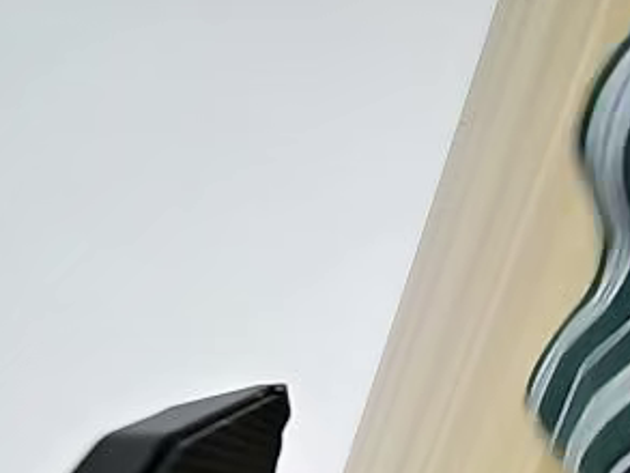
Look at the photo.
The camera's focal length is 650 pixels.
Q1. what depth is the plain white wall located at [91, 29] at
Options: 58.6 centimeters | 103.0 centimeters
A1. 58.6 centimeters

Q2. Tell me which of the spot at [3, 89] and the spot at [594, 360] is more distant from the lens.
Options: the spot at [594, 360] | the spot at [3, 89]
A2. the spot at [3, 89]

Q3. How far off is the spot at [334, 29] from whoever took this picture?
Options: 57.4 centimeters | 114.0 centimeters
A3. 57.4 centimeters

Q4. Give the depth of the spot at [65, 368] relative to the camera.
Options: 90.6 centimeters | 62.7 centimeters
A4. 62.7 centimeters

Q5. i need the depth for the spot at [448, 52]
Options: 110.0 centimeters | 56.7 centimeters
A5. 56.7 centimeters

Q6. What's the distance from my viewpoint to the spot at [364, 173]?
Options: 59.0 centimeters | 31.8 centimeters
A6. 59.0 centimeters

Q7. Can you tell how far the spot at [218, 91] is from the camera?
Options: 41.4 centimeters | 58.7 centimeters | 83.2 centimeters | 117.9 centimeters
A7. 58.7 centimeters

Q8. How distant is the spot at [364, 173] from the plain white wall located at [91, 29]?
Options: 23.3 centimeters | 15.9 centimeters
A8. 23.3 centimeters

